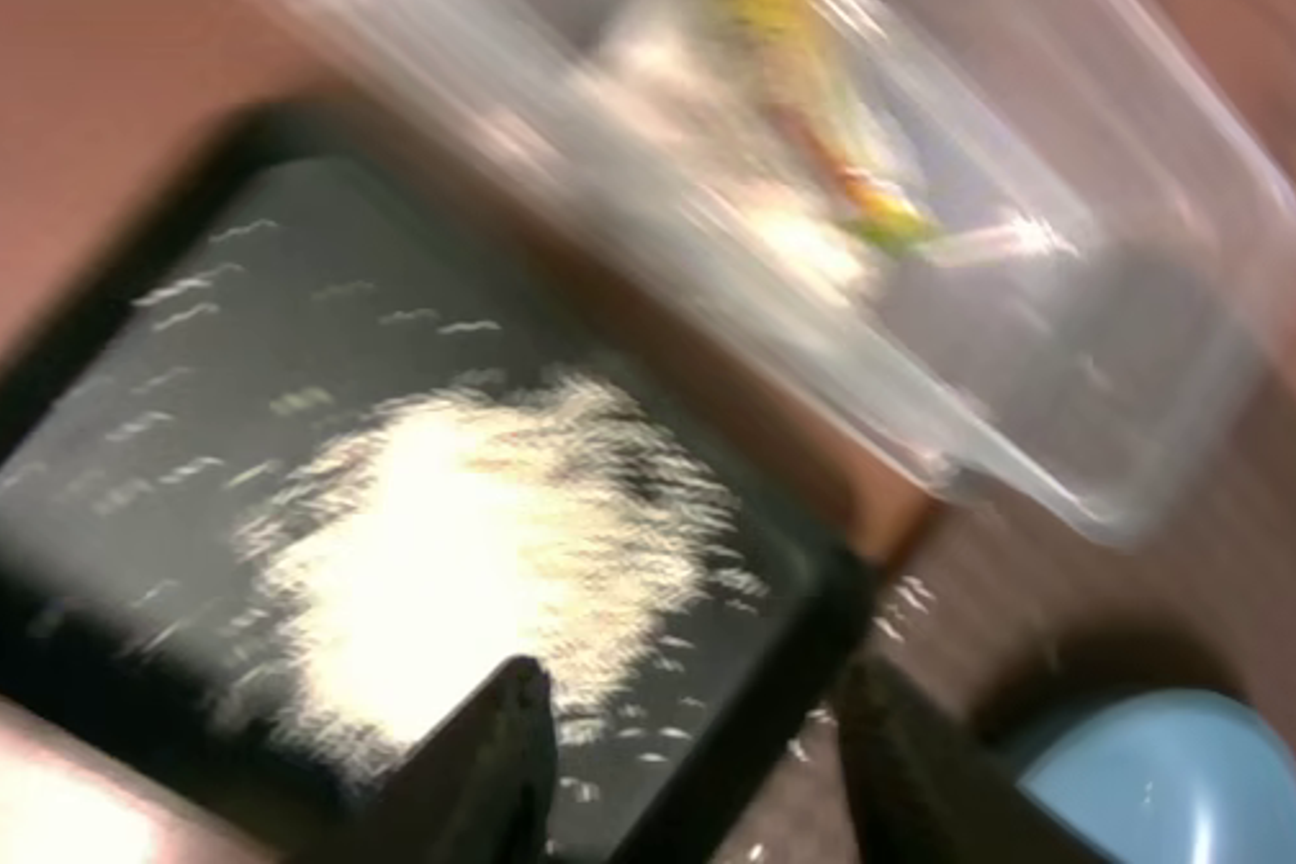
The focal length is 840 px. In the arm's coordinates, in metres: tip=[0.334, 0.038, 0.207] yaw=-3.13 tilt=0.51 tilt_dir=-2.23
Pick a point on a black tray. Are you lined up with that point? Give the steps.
Black tray: pixel (50, 569)
Where the gripper would land: (484, 458)
Error right in the picture: about -0.134 m
Error up in the picture: about -0.031 m
Picture right, in the arm's axes = (cos(yaw), sin(yaw)) = (cos(-3.13), sin(-3.13)) = (-1.000, -0.012)
Picture up, in the arm's axes = (-sin(yaw), cos(yaw)) = (0.012, -1.000)
Move = error right * picture right + error up * picture up = -0.134 * (-1.000, -0.012) + (-0.031) * (0.012, -1.000) = (0.134, 0.033) m
Target = tip + move = (0.334, 0.038) + (0.134, 0.033) = (0.468, 0.071) m
Length of the move = sqrt(0.134^2 + 0.033^2) = 0.138 m
Lined up (within 0.02 m)? 0.138 >= 0.02, so no
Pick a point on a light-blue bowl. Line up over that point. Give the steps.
Light-blue bowl: pixel (1171, 777)
Where the gripper would land: (484, 458)
Error right in the picture: about 0.320 m
Error up in the picture: about -0.165 m
Picture right, in the arm's axes = (cos(yaw), sin(yaw)) = (cos(-3.13), sin(-3.13)) = (-1.000, -0.012)
Picture up, in the arm's axes = (-sin(yaw), cos(yaw)) = (0.012, -1.000)
Move = error right * picture right + error up * picture up = 0.320 * (-1.000, -0.012) + (-0.165) * (0.012, -1.000) = (-0.322, 0.161) m
Target = tip + move = (0.334, 0.038) + (-0.322, 0.161) = (0.012, 0.199) m
Length of the move = sqrt((-0.322)^2 + 0.161^2) = 0.360 m
Already lined up (within 0.02 m)? 0.360 >= 0.02, so no
